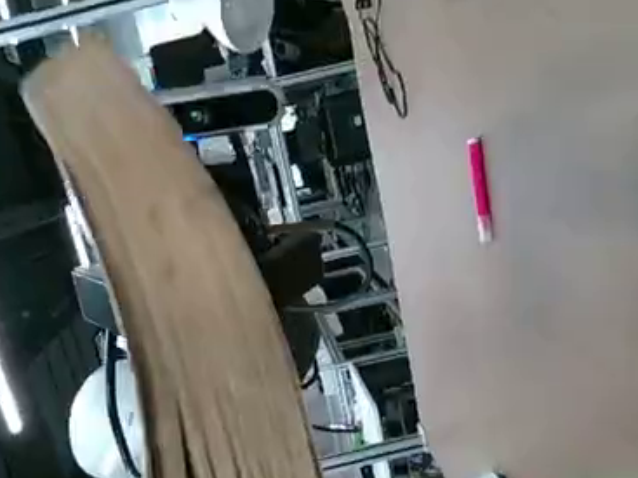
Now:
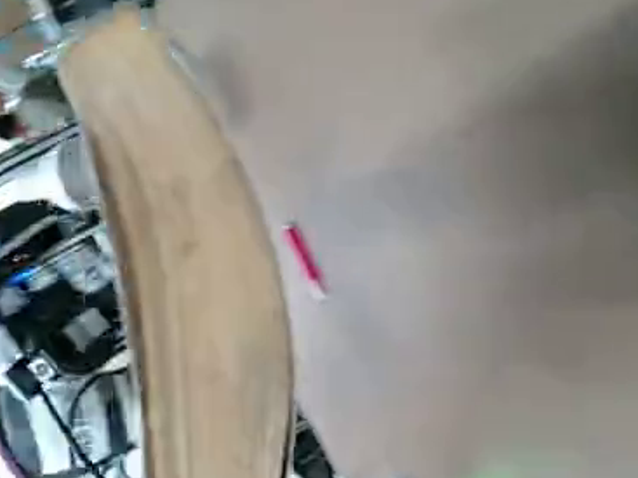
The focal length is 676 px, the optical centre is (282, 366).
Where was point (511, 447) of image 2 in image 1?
out of view
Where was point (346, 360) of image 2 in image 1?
[484, 319]
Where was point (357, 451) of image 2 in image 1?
[454, 414]
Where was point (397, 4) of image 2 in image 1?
out of view
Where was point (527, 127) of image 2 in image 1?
out of view
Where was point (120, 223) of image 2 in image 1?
moved
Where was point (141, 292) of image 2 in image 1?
moved
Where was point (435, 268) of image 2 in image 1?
out of view
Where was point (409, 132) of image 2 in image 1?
out of view
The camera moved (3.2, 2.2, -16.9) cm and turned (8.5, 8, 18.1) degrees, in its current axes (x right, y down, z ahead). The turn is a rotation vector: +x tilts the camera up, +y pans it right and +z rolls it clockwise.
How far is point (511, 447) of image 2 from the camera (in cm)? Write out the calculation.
In image 1: out of view, so can't triangulate
Depth ≈ 77.2 cm
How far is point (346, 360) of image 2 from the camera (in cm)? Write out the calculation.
In image 1: (484, 319)
Lens distortion: small
Without the rotation = (484, 319) rotated by (-8.5, -8, -18.1) degrees = (377, 374)
Shift in x = 377 − 346 = 31 px
Pixels from centre = 377 − 282 = 95 px
Depth = (focal length × move right − pixels from centre × move ahead) ÷ shift = (676 × 3.2 − 95 × (-16.9)) ÷ 31 = (2163.2 − (-1605.5)) ÷ 31 = 3768.7 ÷ 31 = 121.6 cm
